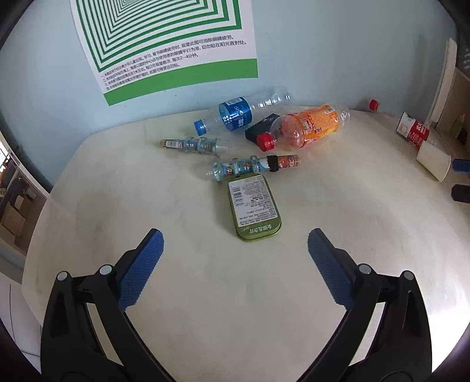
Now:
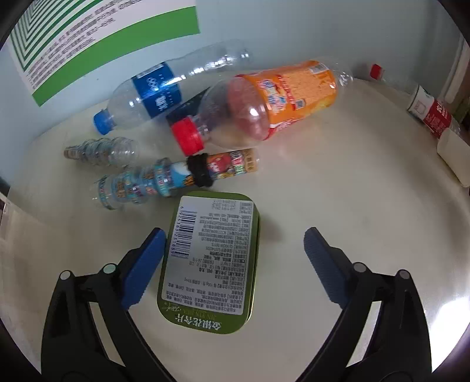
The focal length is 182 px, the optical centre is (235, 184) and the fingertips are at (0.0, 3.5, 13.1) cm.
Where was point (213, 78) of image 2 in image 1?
[270, 110]
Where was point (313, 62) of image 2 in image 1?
[326, 106]
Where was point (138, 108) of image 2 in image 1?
[227, 123]
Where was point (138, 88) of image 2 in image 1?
[228, 111]
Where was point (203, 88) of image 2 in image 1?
[265, 116]
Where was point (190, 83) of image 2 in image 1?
[257, 112]
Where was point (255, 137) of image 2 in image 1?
[295, 146]
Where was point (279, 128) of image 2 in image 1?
[308, 142]
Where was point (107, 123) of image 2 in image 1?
[203, 129]
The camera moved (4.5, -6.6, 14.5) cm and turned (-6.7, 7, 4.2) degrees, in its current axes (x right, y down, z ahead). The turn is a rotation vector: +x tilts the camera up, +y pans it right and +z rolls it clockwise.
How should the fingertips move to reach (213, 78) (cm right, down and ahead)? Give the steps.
Match in image 1: (270, 110)
Lens distortion: too large to triangulate
Depth by eye ≈ 21.4 cm
Right of the camera ≈ -3.1 cm
Down from the camera ≈ -14.2 cm
From the fingertips = (right, down, depth) − fingertips = (-3.1, -14.2, 21.4) − (0.0, 3.5, 13.1) = (-3.1, -17.7, 8.3) cm
Between the fingers? no
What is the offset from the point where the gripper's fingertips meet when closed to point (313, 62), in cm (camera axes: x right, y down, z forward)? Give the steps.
Match in image 1: (326, 106)
Lens distortion: too large to triangulate
Depth by eye ≈ 14.6 cm
Right of the camera ≈ 8.1 cm
Down from the camera ≈ -12.8 cm
From the fingertips = (right, down, depth) − fingertips = (8.1, -12.8, 14.6) − (0.0, 3.5, 13.1) = (8.1, -16.3, 1.5) cm
Between the fingers? no
